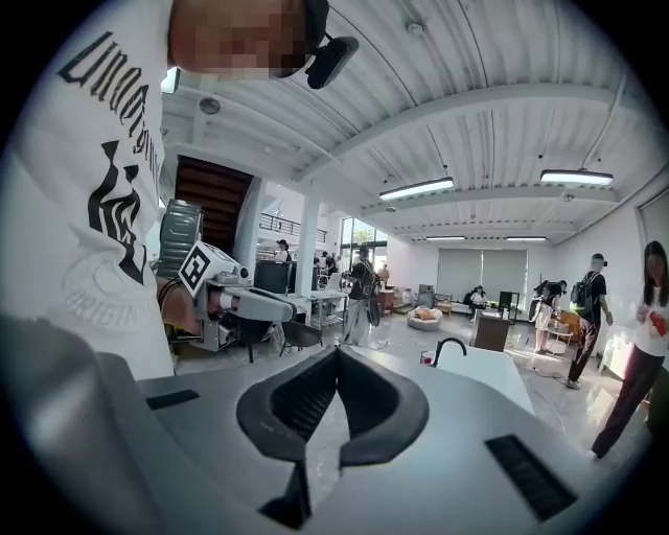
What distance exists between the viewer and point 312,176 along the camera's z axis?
7.665ft

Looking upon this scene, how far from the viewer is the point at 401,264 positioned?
230.81 inches

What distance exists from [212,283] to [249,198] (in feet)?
11.092

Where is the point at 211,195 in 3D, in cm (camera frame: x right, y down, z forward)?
(-233.6, -135.5, 233.8)

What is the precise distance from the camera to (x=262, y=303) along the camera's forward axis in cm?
21.5

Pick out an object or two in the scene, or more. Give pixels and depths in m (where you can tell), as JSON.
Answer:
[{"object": "tub", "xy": [498, 375]}, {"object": "faucet", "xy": [439, 347], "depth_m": 0.930}]

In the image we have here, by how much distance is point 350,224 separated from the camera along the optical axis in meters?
6.070

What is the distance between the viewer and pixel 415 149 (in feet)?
5.617

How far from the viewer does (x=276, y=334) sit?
2144 millimetres

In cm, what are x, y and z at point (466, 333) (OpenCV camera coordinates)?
(319.9, 161.7, 308.1)

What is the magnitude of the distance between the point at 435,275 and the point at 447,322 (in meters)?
1.754

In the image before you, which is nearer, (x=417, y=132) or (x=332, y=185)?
(x=417, y=132)

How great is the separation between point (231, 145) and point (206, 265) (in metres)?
2.654

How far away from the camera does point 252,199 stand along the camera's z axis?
2603 millimetres

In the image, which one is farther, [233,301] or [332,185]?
[332,185]

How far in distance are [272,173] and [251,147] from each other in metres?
0.523

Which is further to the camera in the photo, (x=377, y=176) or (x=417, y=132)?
(x=377, y=176)

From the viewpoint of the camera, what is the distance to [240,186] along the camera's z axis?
251.3 cm
